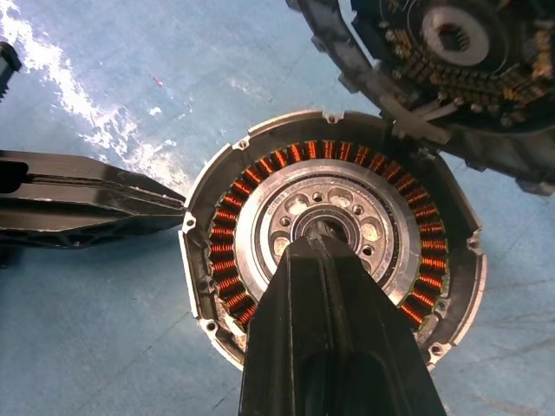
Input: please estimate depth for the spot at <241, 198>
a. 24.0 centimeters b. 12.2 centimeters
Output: b. 12.2 centimeters
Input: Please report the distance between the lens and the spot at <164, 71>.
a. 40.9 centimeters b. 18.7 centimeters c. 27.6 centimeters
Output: b. 18.7 centimeters
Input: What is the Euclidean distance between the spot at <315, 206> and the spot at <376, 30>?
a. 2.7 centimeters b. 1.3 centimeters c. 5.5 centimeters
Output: c. 5.5 centimeters
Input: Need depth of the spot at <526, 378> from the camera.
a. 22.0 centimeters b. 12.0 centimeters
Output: b. 12.0 centimeters
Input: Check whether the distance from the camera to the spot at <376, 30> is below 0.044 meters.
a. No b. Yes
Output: a. No
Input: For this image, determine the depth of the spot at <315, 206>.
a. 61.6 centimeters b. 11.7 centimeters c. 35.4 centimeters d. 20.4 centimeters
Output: b. 11.7 centimeters
